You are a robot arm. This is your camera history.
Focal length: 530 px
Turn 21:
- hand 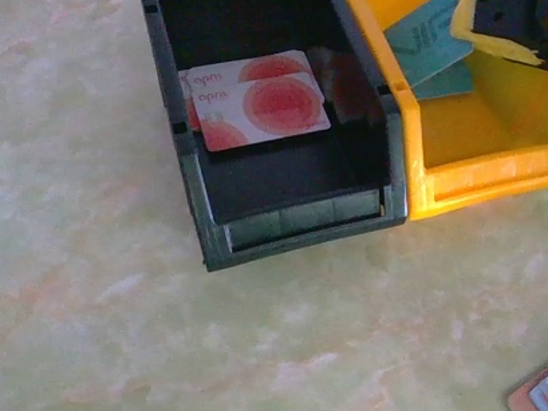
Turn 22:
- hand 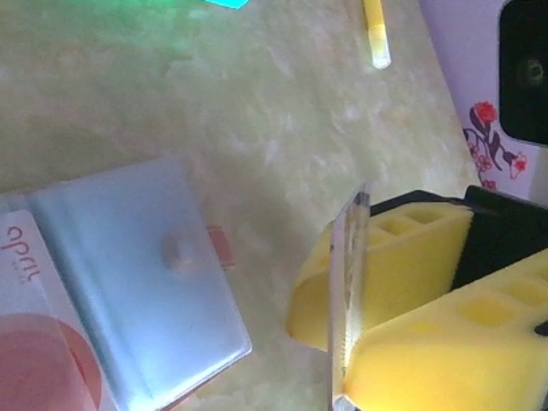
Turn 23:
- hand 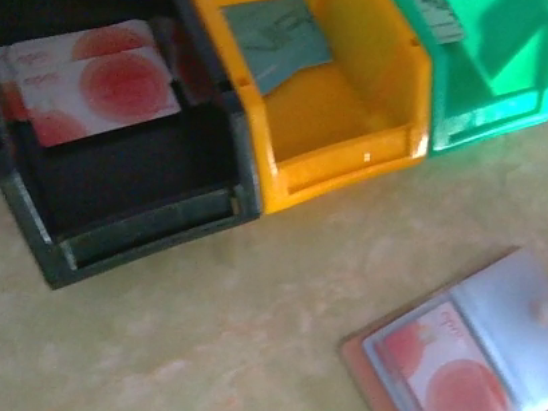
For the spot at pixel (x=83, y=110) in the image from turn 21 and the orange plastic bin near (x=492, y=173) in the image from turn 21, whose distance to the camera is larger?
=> The spot at pixel (x=83, y=110) in the image from turn 21
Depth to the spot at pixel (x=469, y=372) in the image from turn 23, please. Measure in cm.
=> 31.1 cm
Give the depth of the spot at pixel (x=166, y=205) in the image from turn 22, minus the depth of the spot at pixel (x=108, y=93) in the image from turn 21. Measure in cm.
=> -14.2 cm
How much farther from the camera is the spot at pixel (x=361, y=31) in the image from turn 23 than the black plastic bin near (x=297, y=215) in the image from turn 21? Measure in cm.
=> 7.0 cm
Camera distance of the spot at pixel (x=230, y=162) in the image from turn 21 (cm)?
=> 35.1 cm
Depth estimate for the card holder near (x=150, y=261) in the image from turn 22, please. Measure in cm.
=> 23.1 cm
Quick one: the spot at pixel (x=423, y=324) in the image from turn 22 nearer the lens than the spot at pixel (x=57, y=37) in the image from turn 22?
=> Yes
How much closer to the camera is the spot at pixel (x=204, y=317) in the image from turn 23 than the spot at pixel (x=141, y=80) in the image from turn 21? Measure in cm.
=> 8.6 cm
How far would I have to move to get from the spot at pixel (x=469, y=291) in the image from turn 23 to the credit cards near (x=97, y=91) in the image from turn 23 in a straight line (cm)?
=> 27.2 cm
